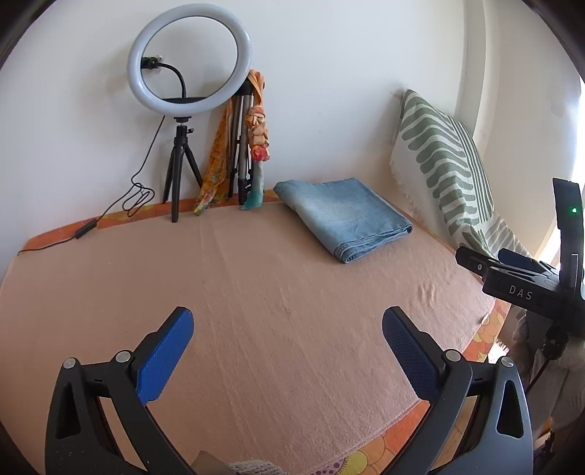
- orange scarf position in the image: column 259, row 135
- the surface at column 252, row 255 ↔ the small tripod at column 177, row 152 distance: 23.5cm.
- depth diff the surface at column 479, row 207 - the surface at column 101, row 314: 42.3cm.
